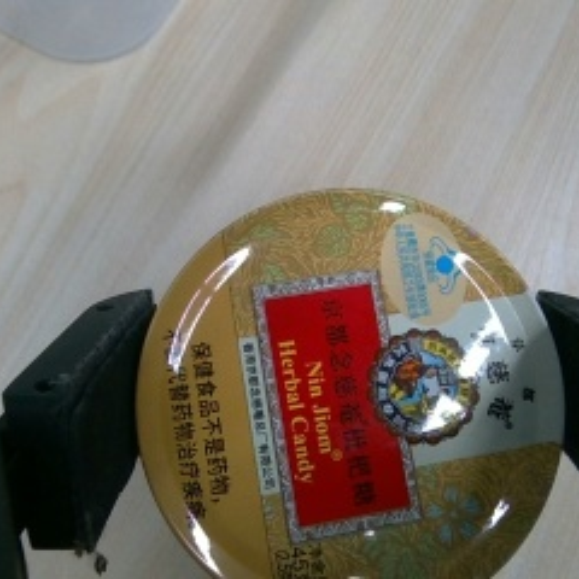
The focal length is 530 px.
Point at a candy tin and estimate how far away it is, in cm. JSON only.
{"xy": [351, 392], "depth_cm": 7.5}
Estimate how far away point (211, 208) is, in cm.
16.6
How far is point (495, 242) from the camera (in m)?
0.169
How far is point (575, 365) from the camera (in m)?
0.084
